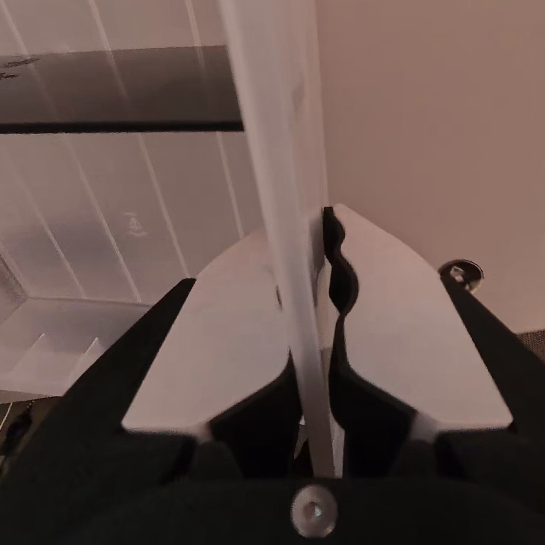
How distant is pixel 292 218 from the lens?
0.243ft

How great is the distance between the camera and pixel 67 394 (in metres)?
0.076

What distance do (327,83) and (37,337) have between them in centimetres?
21.3

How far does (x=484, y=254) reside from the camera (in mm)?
269

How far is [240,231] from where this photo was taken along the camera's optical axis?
18.1 cm

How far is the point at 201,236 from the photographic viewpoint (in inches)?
7.39

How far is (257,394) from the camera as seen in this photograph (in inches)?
2.82

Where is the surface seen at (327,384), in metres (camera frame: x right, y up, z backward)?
(0.014, -0.026, -0.095)

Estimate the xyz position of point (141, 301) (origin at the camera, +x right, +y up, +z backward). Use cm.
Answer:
(-6.8, -1.4, -23.0)

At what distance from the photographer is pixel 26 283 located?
236 millimetres

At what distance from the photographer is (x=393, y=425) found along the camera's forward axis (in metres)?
0.067

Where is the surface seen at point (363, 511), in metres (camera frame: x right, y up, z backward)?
(0.012, -0.030, -0.052)

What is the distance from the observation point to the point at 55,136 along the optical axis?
0.543 ft
